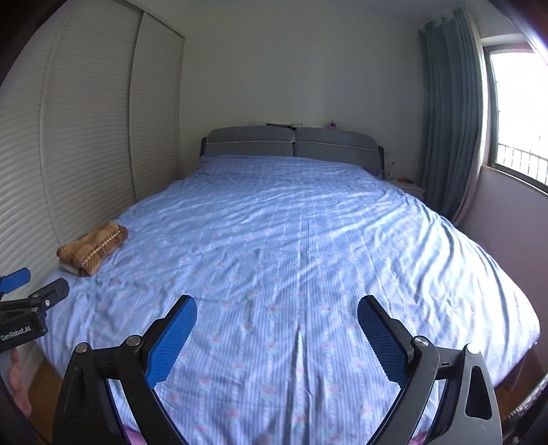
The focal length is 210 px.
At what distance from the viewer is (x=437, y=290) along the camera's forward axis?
1.494 feet

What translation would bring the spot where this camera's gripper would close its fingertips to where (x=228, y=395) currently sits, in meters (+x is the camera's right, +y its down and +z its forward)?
(-0.081, 0.224, 0.136)

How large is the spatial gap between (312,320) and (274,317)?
3.15 inches

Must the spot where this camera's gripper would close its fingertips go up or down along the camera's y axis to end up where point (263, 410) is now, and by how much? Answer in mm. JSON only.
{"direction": "down", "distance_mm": 236}

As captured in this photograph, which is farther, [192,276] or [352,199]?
[352,199]

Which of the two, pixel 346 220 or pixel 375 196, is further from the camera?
pixel 375 196

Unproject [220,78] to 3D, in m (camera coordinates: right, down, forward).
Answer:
(-0.635, -1.770, 1.839)

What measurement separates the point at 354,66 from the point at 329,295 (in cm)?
252.4

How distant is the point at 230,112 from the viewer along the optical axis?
6.631 ft

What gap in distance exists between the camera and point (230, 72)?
1807 mm

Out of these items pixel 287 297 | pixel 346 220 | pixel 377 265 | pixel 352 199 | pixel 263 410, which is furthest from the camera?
pixel 352 199

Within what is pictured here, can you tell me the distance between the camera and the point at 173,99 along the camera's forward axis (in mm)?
1848

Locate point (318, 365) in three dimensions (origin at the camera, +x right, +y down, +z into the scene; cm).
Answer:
(7.4, 23.0, 32.0)

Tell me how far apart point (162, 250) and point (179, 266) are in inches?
4.78

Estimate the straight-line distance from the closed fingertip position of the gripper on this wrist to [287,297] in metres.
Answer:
0.355

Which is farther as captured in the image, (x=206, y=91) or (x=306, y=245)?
(x=206, y=91)

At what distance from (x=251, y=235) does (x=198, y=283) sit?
260 millimetres

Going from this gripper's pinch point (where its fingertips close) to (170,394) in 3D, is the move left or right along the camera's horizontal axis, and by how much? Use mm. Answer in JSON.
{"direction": "left", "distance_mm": 182}

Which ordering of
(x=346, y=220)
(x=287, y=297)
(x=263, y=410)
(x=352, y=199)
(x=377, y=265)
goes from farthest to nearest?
(x=352, y=199) > (x=346, y=220) > (x=377, y=265) > (x=287, y=297) > (x=263, y=410)

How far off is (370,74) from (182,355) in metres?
2.806

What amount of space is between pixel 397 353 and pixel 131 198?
1991 millimetres

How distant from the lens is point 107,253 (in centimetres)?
49.8

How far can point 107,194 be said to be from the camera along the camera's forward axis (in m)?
1.188

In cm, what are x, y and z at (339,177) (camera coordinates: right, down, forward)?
(47.4, -43.6, 150.5)

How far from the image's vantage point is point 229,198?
3.413 ft

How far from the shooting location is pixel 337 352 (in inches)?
13.40

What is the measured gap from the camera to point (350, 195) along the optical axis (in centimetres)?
115.6
